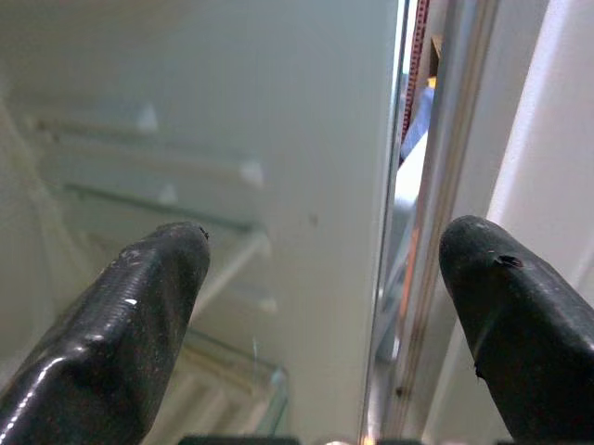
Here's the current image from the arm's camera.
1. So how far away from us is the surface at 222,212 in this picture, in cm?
It's about 28.5 cm away.
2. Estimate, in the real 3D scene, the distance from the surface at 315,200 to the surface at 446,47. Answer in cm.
Somewhere around 11.6 cm.
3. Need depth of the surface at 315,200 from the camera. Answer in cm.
The camera is 24.8 cm from the surface at 315,200.
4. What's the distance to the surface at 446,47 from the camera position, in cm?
Maybe 17.0 cm.
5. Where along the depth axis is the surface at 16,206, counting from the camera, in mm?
I'd estimate 353 mm.
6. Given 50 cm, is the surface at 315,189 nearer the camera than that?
yes
